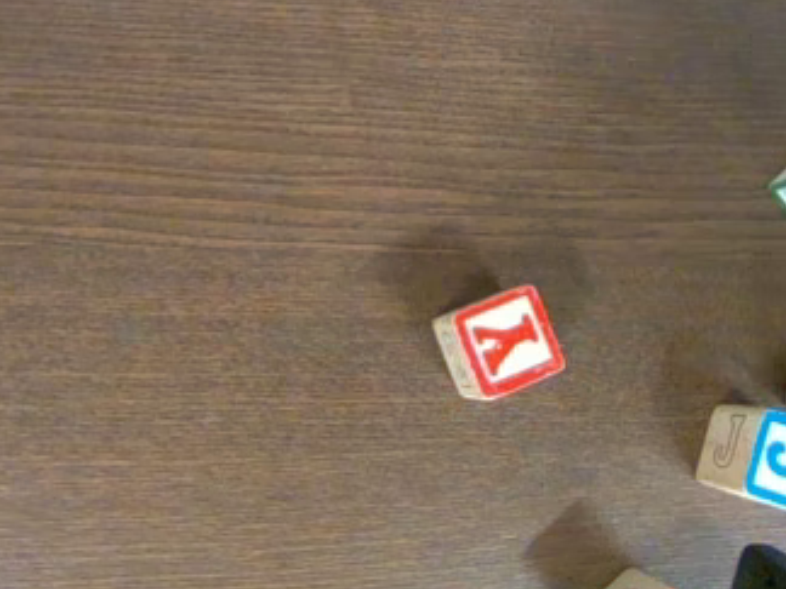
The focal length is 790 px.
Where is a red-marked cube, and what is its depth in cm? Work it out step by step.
Location: (496, 335)
Edges: (482, 302), (516, 388)
Apparent span = √((516 - 482)² + (388 - 302)²) = 92 px
Real span ≈ 2.9 cm
Distance = focal length · real span / apparent span = 790 · 2.9 / 92 = 24.9 cm
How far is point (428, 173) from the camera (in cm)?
28.7
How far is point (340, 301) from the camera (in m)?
0.280
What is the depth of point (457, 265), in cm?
28.6
